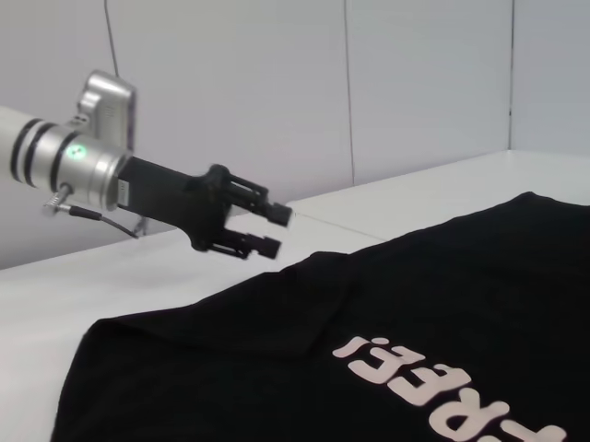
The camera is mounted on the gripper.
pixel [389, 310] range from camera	0.51m
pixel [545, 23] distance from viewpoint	1.08m
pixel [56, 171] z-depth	0.47m
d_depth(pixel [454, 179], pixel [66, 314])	0.45m
